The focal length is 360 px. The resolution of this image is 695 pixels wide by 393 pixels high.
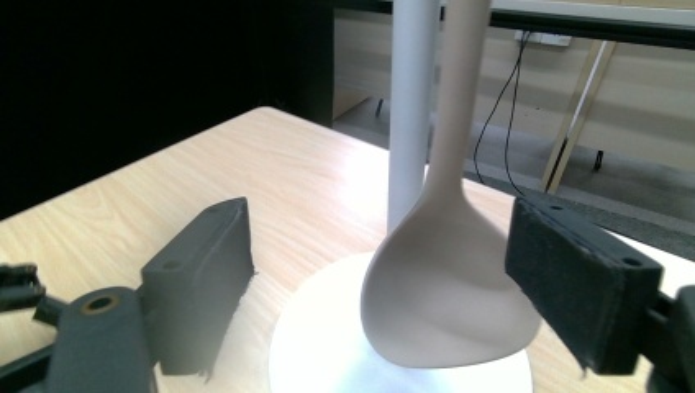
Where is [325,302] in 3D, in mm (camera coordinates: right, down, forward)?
(-20, 99, 332)

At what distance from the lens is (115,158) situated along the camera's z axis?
1.200 m

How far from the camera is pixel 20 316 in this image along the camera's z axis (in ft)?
1.147

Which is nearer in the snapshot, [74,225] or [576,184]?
[74,225]

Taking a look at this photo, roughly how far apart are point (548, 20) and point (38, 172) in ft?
4.788

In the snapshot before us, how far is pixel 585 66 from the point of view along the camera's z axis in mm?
1176

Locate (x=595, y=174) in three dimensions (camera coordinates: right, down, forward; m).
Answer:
(1.117, -0.097, 1.587)

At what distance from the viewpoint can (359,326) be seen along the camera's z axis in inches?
12.27

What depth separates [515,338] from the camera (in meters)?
0.180

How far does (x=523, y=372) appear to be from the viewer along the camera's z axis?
274mm

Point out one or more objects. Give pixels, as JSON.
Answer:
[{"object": "pole", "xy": [410, 105]}]

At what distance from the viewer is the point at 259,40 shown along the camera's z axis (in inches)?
59.10

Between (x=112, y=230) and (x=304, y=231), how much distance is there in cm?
24.3

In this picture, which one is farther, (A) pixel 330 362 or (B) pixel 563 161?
(B) pixel 563 161

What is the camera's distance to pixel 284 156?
56.3cm

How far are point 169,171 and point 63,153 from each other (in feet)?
2.591

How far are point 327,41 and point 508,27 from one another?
689 millimetres

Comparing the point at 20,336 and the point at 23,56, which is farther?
the point at 23,56
